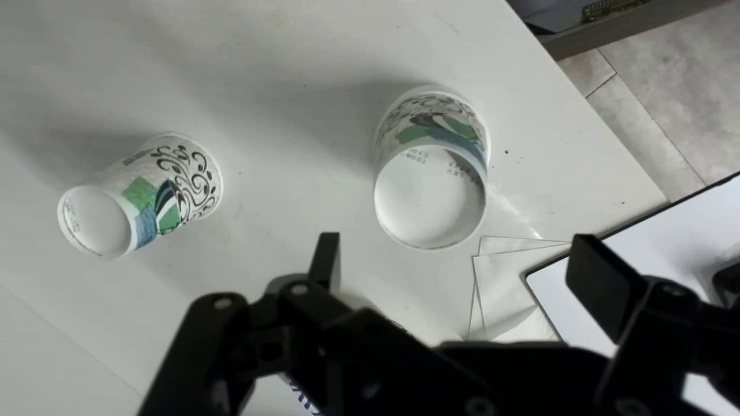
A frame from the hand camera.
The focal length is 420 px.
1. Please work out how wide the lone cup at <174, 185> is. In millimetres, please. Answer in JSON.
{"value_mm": 67}
